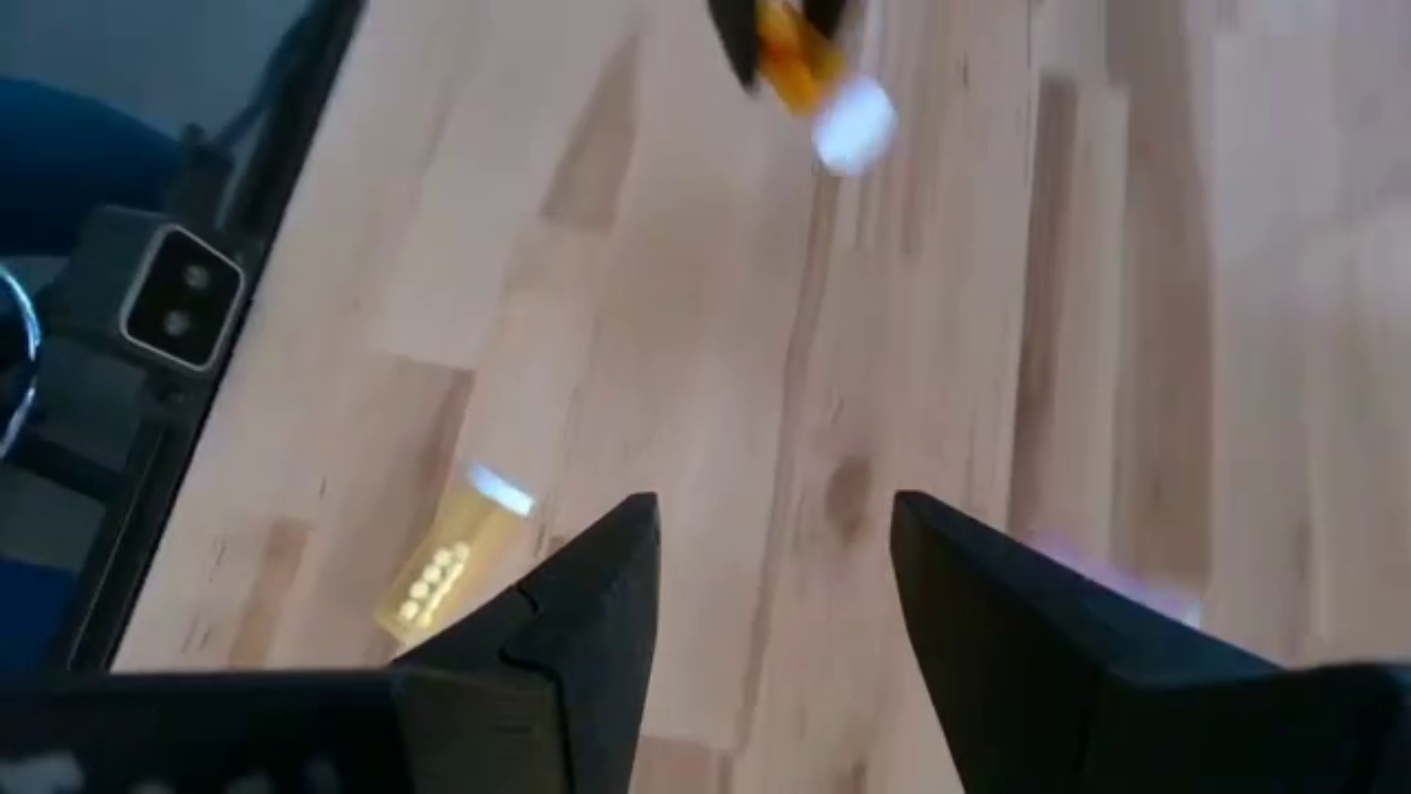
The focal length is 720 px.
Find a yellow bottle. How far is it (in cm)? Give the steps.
Location: (481, 510)
Endpoints: (391, 631), (507, 481)
Size in the image = sqrt((507 - 391)**2 + (631 - 481)**2) = 190 px
Real size ~ 6.8 cm
Distance = focal length * real size / size in the image = 720 * 6.8 / 190 = 25.8 cm
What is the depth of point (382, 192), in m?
0.299
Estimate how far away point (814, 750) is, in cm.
26.1
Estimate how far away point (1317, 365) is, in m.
0.317
